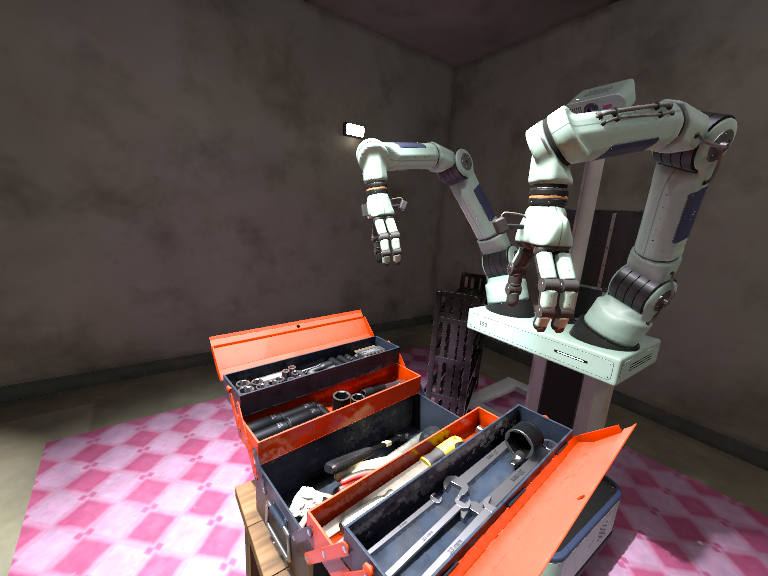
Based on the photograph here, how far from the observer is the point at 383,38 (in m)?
2.82

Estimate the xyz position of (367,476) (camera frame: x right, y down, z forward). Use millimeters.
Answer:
(-25, 280, 490)

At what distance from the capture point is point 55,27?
1.75 meters

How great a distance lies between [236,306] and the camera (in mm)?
2597

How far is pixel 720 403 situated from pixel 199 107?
3.71 m

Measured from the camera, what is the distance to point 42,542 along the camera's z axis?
3.877 feet

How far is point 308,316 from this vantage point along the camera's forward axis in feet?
9.77

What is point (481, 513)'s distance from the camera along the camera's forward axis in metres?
0.42

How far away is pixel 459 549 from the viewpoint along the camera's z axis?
343 mm

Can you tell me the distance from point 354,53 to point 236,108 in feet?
3.63

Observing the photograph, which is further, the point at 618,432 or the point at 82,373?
the point at 82,373

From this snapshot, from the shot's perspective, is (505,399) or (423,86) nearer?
(505,399)

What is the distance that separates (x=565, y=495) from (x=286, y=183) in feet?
8.71

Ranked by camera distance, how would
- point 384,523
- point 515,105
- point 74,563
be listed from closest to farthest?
point 384,523 < point 74,563 < point 515,105

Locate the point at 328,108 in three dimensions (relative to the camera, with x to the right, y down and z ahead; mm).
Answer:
(-450, -1457, 2677)

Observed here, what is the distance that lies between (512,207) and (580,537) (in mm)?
2459

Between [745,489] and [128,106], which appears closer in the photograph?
[745,489]

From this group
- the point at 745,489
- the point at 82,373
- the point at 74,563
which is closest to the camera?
the point at 74,563

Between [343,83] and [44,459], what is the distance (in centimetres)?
301.3

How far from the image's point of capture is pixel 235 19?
2.19 meters

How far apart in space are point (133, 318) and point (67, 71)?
1.46m

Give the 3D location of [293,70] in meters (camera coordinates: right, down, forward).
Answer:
(-0.676, -1.625, 2.465)

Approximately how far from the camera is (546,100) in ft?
8.58
